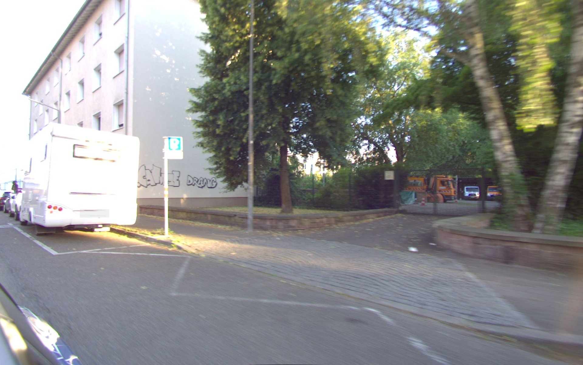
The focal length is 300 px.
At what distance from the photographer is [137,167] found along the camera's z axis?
9748 mm

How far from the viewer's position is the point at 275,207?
2010 centimetres

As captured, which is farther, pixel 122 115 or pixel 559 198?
pixel 122 115

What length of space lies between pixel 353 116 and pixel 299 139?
2916mm

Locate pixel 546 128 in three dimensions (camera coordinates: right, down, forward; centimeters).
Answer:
(960, -191, 1121)

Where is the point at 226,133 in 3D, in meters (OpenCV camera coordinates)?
(-2.41, -1.84, 12.13)

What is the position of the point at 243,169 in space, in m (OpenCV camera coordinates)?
(-2.04, -0.53, 14.17)

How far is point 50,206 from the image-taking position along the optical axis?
7937 millimetres

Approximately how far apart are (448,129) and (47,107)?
39.6 metres

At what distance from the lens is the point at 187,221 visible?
12842mm

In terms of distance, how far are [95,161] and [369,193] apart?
12387mm

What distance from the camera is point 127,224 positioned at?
31.1 ft

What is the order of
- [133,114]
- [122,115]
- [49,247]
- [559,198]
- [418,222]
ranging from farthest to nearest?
[122,115] > [133,114] > [418,222] > [49,247] > [559,198]

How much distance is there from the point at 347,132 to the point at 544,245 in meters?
8.07

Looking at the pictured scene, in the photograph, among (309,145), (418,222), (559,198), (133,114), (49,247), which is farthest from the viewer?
(133,114)

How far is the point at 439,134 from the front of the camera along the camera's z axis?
84.4ft

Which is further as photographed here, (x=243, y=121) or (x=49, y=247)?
(x=243, y=121)

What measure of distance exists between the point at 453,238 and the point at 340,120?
723 cm

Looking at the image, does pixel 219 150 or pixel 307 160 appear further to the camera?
pixel 307 160

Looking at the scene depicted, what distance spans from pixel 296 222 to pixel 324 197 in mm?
8402

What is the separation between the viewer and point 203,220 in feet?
39.4

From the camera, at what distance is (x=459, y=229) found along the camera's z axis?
626 centimetres

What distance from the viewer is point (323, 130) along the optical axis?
1128 cm
